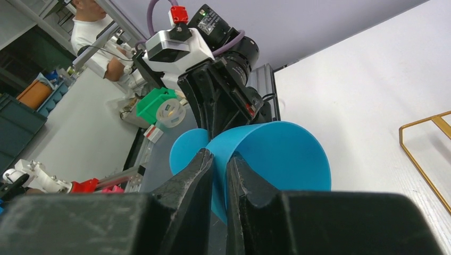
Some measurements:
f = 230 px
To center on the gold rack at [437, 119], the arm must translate right.
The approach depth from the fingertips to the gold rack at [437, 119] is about 14.7 cm.
